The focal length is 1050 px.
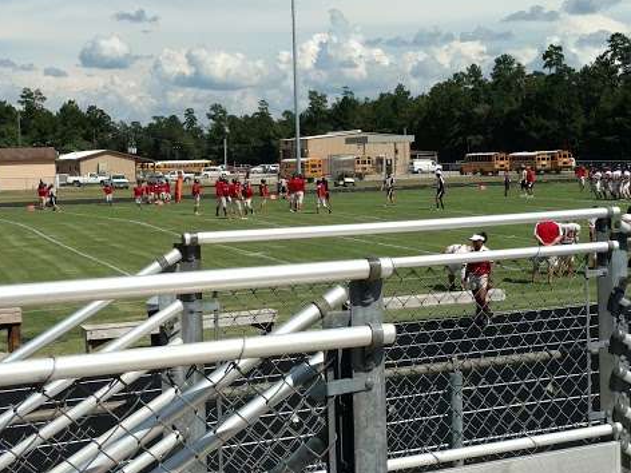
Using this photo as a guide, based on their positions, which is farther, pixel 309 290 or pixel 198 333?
pixel 309 290

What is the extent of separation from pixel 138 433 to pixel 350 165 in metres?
70.4

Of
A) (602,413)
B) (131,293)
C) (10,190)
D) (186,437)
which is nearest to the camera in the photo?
(131,293)

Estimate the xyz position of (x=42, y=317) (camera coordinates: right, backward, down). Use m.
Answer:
(-4.49, -17.37, 1.33)

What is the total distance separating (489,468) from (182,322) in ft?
5.90

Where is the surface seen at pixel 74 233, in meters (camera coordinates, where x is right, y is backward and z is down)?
(-7.40, -32.41, -0.10)

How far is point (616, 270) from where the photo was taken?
17.2 ft

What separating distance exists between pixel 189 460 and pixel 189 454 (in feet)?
0.14

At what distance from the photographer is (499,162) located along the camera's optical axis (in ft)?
261

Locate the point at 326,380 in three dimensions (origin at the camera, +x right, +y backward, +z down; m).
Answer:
(0.03, -2.56, 0.35)

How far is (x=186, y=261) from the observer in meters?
4.64

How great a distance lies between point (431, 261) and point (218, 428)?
214 cm

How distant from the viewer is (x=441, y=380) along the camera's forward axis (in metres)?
10.1

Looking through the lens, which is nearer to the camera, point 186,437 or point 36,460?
point 186,437

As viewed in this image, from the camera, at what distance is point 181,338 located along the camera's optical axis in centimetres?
454

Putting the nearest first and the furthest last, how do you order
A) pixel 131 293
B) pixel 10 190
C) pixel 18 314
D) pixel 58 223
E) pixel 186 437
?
pixel 131 293 → pixel 186 437 → pixel 18 314 → pixel 58 223 → pixel 10 190

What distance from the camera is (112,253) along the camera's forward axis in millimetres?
26329

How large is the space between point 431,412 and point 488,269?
2173 millimetres

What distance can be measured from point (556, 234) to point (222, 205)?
75.4ft

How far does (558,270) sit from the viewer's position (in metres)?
17.2

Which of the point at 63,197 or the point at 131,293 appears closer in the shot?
the point at 131,293

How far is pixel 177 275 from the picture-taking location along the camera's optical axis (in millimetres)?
2399

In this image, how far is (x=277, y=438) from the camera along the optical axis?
9.85 ft
